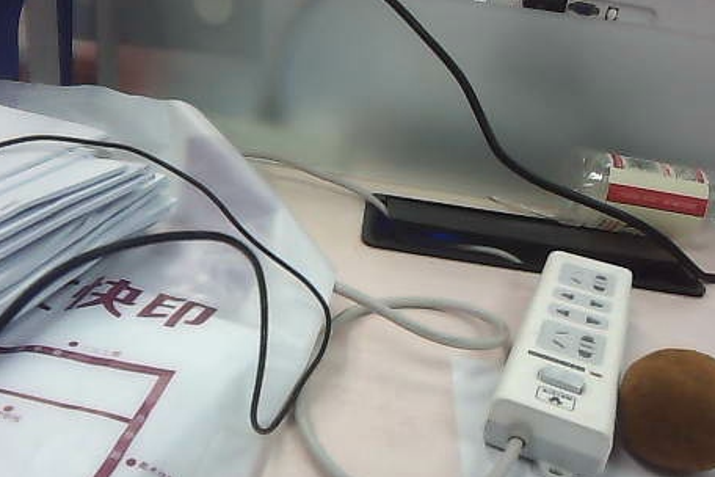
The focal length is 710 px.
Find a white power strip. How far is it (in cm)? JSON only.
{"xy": [555, 399], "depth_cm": 34.1}
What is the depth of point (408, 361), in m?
0.418
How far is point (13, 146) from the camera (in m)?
0.389
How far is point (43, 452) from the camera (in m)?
0.276
